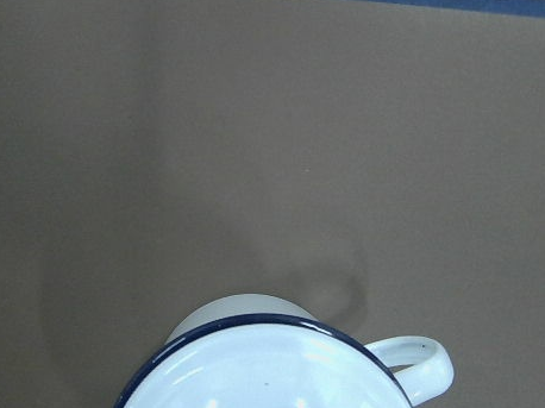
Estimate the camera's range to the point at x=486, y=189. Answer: The point at x=486, y=189 lies at roughly 29 centimeters from the camera.
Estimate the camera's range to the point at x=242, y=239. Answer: The point at x=242, y=239 lies at roughly 28 centimeters from the camera.
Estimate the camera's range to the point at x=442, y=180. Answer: The point at x=442, y=180 lies at roughly 29 centimeters from the camera.
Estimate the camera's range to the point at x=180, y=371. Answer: The point at x=180, y=371 lies at roughly 17 centimeters from the camera.
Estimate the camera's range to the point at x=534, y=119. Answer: The point at x=534, y=119 lies at roughly 30 centimeters from the camera.
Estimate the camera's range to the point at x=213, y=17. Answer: The point at x=213, y=17 lies at roughly 28 centimeters from the camera.
